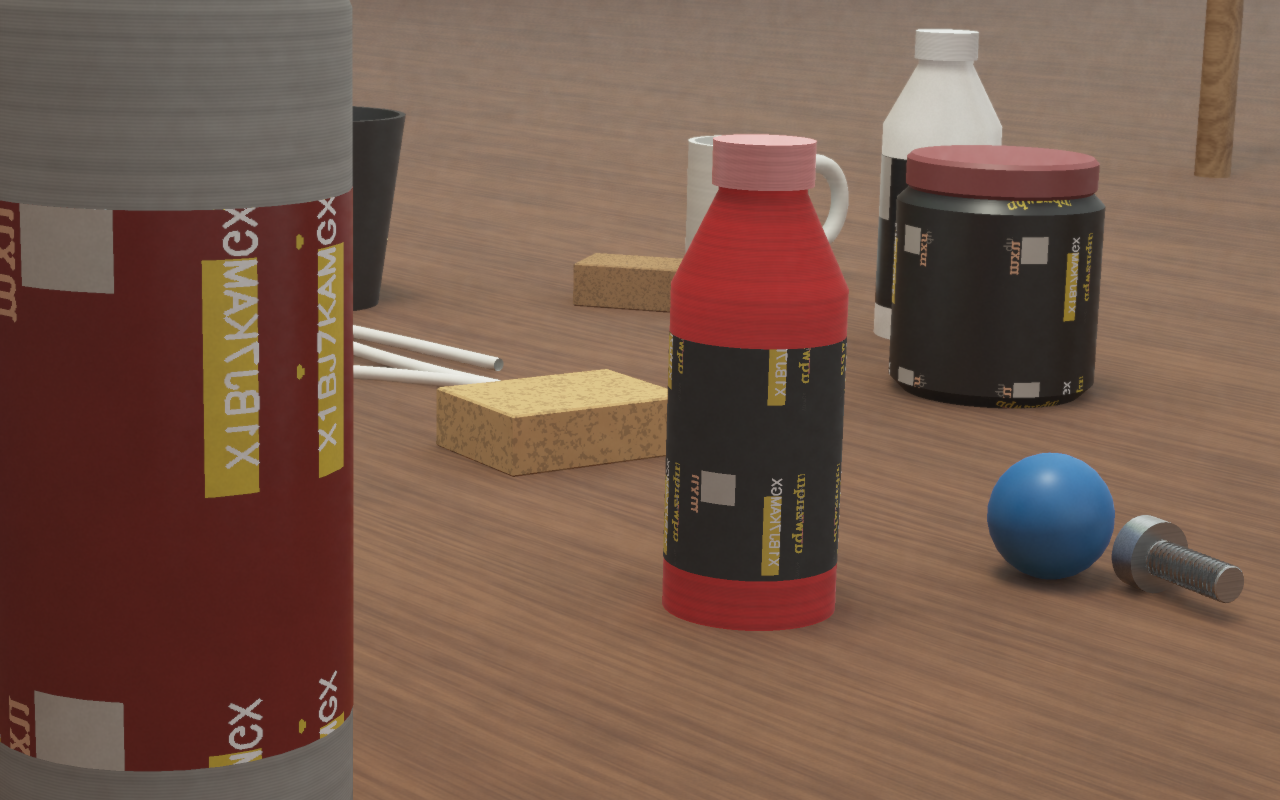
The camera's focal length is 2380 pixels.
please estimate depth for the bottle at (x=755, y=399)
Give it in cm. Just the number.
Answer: 67.8
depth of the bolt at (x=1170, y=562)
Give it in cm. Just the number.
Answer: 72.7
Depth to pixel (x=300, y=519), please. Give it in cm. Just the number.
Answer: 46.9
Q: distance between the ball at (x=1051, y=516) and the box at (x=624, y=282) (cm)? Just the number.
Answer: 50.6
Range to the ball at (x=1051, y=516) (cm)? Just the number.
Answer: 73.2
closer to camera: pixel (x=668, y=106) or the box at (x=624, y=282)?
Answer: box at (x=624, y=282)
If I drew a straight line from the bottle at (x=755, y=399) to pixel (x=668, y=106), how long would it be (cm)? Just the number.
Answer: 169.0
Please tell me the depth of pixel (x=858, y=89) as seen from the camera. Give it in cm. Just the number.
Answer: 260.2
